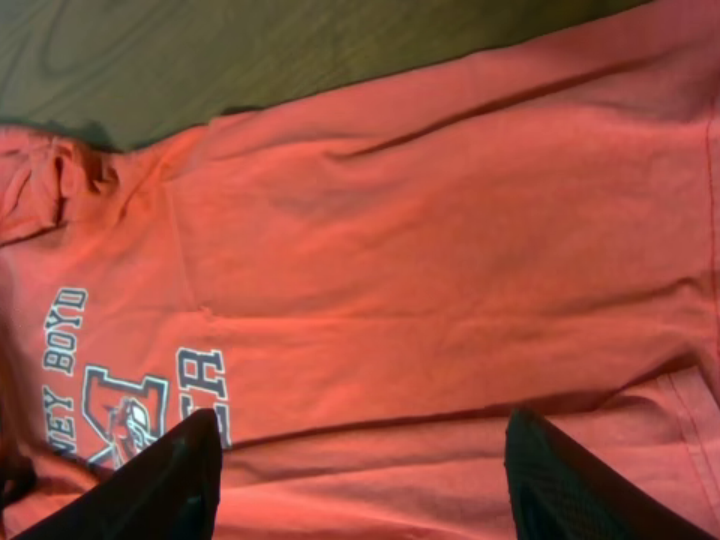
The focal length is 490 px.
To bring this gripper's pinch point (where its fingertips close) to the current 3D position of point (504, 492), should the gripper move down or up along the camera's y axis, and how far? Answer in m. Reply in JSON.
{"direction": "down", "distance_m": 0.090}

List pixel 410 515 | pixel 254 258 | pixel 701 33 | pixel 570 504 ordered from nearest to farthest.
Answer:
pixel 570 504
pixel 701 33
pixel 410 515
pixel 254 258

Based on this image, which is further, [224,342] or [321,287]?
[224,342]

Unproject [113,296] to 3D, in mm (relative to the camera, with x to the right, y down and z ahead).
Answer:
(-207, 22, 407)

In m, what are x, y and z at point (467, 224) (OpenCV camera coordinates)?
(0.060, -0.026, 0.272)

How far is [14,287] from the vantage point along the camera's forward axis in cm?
46.2

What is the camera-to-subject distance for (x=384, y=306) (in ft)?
0.977

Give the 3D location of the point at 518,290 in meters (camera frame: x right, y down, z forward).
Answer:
(0.086, 0.011, 0.263)

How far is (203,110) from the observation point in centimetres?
35.3

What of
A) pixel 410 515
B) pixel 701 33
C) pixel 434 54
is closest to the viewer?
pixel 701 33

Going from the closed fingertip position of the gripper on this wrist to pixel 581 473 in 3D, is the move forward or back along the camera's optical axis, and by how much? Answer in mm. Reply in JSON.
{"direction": "back", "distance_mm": 28}

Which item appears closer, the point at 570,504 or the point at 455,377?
the point at 570,504

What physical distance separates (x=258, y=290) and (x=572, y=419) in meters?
0.210

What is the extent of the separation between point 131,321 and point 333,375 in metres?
0.191

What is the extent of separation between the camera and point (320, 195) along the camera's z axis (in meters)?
0.311

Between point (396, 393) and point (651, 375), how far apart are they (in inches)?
5.41

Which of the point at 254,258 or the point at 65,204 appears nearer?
the point at 254,258

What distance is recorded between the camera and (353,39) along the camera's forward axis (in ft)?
0.971

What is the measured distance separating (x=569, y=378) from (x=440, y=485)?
101 mm

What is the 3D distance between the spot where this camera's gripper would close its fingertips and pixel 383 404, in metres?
0.215

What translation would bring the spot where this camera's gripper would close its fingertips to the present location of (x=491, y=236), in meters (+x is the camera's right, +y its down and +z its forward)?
(0.072, -0.053, 0.172)

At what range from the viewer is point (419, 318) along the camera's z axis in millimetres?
289

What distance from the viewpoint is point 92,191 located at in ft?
1.242

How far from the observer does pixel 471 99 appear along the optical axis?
26.7cm

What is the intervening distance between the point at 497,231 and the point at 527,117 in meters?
0.061

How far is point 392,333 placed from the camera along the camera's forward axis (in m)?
0.297

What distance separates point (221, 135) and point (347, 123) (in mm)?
99
